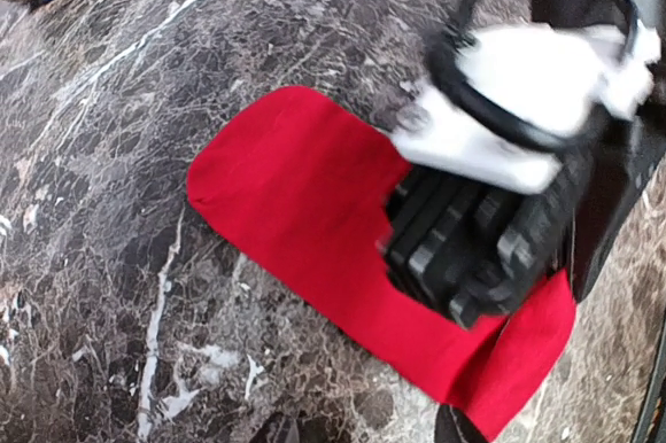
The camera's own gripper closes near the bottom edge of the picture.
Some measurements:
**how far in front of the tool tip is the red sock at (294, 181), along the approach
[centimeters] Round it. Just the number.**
10

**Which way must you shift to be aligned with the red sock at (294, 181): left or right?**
left

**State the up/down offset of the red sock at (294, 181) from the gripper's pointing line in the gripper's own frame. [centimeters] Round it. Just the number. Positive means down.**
-3

